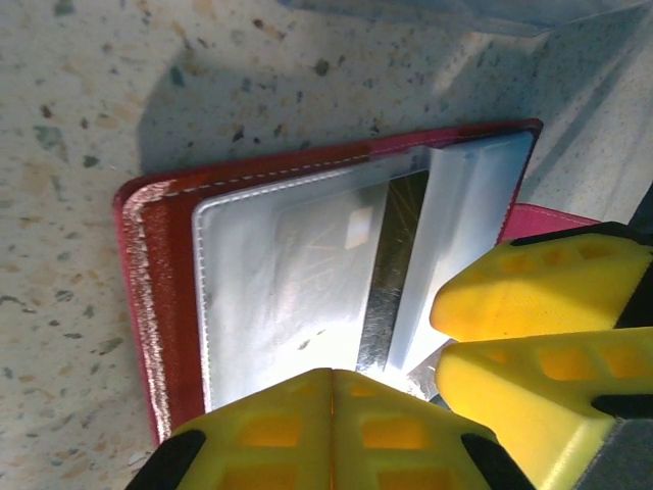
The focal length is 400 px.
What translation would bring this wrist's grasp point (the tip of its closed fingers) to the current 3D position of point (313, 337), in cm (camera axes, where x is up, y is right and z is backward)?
(0.9, -0.5, -1.3)

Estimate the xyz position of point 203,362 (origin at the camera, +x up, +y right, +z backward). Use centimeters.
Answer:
(-2.5, -2.6, -8.4)

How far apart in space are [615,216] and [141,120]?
19.01 inches

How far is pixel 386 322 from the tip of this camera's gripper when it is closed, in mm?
44

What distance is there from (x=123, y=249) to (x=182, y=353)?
0.98 inches

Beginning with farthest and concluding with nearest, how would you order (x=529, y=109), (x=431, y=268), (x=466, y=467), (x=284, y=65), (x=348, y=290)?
1. (x=529, y=109)
2. (x=431, y=268)
3. (x=348, y=290)
4. (x=284, y=65)
5. (x=466, y=467)

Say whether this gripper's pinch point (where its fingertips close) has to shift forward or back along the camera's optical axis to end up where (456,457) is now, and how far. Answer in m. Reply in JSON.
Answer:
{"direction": "back", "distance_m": 0.037}

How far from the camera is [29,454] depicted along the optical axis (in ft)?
0.253

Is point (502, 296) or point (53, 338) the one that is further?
point (502, 296)

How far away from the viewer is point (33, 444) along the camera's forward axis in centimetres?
7.7

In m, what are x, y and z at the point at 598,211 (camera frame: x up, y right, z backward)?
(0.028, 0.236, -0.341)

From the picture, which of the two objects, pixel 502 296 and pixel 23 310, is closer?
pixel 23 310

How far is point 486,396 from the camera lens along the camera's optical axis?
0.096 meters

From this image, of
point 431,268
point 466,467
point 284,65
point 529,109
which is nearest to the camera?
point 466,467

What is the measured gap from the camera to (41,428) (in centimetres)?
7.6

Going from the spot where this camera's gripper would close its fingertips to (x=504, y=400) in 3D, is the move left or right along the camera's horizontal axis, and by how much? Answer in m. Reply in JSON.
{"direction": "right", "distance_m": 0.040}

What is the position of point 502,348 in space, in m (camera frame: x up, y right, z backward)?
(-0.026, 0.044, -0.099)

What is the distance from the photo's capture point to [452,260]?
144 mm

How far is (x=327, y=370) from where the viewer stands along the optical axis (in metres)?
0.088

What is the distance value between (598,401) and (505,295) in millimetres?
45

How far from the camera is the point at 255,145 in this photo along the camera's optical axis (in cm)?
8.0

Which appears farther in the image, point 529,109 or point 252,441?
point 529,109

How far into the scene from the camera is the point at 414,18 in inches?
3.65

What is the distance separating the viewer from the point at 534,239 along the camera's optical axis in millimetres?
136

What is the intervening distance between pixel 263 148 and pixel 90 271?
0.129ft

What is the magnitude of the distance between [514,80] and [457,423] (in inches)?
4.79
